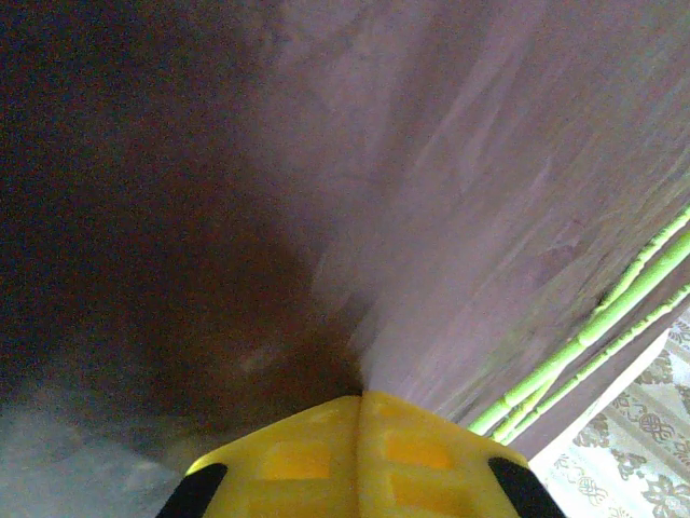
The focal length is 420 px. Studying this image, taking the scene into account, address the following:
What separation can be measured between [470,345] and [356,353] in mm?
48

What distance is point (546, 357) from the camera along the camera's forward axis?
0.612 ft

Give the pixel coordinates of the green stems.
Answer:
(604, 325)

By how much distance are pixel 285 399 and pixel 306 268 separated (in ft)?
0.11

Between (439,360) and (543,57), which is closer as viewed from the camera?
(543,57)

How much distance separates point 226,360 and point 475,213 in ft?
0.17

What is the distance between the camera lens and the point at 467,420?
176 millimetres

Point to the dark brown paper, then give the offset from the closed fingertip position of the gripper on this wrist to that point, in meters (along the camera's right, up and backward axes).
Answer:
(485, 162), offset (0.022, 0.051, 0.022)

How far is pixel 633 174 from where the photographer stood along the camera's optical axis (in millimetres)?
114

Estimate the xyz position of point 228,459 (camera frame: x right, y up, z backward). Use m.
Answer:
(-0.019, -0.031, -0.066)

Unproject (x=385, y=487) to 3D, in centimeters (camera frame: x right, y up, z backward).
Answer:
(0.5, -3.1, -5.8)

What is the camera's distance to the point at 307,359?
78 mm

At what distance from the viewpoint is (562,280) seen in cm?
13.3

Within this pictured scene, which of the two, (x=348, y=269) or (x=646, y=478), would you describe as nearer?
(x=348, y=269)

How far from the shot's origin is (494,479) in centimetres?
5.8

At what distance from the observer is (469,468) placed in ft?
0.20

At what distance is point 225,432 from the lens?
0.07 meters

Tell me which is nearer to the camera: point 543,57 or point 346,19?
point 346,19

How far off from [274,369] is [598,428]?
0.79 meters
